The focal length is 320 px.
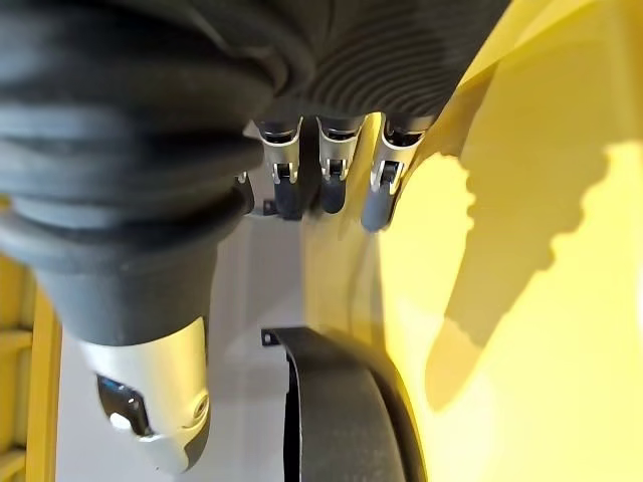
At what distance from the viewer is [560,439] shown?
8.6 centimetres

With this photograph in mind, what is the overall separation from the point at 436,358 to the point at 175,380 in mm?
106

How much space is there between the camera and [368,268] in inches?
7.60

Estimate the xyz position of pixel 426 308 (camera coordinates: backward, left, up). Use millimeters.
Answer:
(-142, -54, -24)

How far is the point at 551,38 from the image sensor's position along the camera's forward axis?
0.09 m

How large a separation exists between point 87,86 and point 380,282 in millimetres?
161

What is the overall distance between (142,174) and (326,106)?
0.05 metres

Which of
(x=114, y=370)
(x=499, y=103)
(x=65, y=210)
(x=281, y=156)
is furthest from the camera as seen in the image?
(x=281, y=156)

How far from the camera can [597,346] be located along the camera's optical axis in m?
0.08

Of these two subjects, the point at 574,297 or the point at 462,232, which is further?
the point at 462,232

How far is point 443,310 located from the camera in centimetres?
13.1

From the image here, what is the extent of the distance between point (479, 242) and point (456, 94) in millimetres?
57

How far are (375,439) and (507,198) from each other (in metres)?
0.11

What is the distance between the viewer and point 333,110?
0.09m

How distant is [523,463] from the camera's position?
0.10m

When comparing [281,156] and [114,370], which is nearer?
[114,370]

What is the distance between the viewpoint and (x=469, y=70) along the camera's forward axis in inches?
4.46

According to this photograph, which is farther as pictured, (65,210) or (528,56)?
(528,56)

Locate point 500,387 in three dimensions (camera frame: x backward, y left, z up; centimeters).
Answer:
(-10.5, -6.4, -4.3)

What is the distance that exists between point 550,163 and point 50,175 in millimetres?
112

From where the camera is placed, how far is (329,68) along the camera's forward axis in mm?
68

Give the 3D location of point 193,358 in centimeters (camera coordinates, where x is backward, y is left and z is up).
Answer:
(-8.1, 2.9, -2.6)

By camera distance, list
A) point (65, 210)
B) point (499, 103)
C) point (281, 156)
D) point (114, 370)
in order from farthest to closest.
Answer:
point (281, 156)
point (499, 103)
point (114, 370)
point (65, 210)
